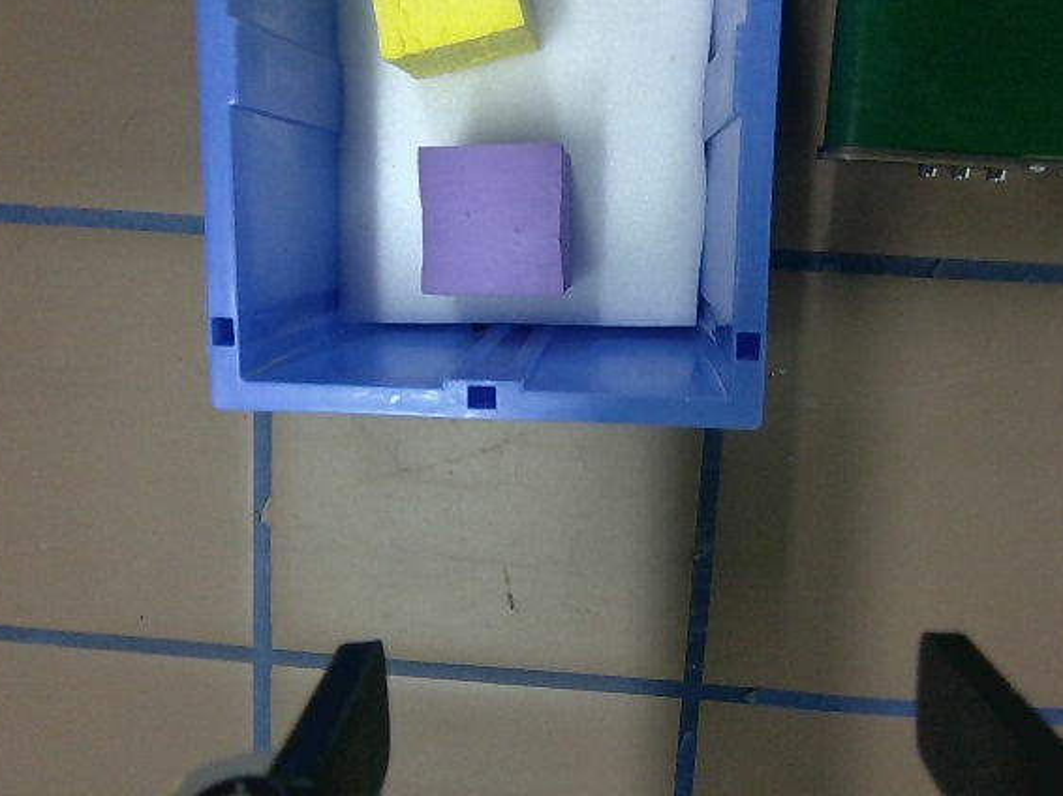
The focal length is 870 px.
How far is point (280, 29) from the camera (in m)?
0.34
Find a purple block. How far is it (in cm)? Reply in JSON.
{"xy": [494, 199], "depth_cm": 35.1}
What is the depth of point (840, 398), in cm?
44.6
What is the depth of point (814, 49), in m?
0.42
